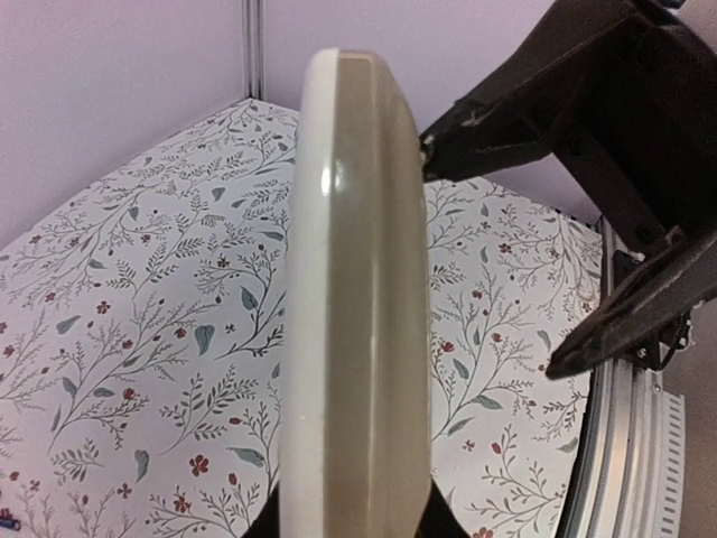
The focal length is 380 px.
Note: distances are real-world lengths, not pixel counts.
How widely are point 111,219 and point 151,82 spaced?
0.847 feet

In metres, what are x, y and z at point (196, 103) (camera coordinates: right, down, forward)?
(-0.298, -0.301, 0.634)

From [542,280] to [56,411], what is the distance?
54.2 centimetres

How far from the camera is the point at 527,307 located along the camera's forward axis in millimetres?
399

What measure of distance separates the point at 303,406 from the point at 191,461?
27.8 cm

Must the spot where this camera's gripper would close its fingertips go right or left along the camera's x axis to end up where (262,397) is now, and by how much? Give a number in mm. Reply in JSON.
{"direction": "left", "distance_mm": 78}

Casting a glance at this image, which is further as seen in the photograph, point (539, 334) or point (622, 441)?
point (539, 334)

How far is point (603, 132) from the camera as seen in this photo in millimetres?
105

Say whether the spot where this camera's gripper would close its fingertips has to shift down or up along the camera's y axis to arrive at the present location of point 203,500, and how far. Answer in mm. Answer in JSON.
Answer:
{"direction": "down", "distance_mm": 126}

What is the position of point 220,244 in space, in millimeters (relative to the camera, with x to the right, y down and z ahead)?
(-154, -22, 420)

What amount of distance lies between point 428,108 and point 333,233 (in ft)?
2.09

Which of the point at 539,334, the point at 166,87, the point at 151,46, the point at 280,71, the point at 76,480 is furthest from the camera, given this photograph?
the point at 280,71

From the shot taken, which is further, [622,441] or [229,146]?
[229,146]

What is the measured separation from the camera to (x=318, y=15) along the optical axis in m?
0.59

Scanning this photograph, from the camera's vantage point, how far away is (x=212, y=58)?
0.62 metres

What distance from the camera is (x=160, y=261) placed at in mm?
392

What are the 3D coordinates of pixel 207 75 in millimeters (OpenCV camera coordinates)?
(-277, -355, 626)

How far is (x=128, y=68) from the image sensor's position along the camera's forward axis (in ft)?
1.54

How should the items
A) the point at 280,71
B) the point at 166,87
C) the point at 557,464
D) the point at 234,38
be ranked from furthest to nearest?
1. the point at 280,71
2. the point at 234,38
3. the point at 166,87
4. the point at 557,464

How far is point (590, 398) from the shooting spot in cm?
32.9

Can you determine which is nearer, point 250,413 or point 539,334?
point 250,413

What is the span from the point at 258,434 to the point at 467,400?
182 mm

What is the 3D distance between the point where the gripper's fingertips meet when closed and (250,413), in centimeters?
22.7

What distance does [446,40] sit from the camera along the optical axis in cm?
52.5

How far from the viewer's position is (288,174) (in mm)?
528

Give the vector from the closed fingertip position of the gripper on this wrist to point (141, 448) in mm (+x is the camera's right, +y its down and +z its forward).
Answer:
(-174, 98, 159)

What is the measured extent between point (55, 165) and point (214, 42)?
366 mm
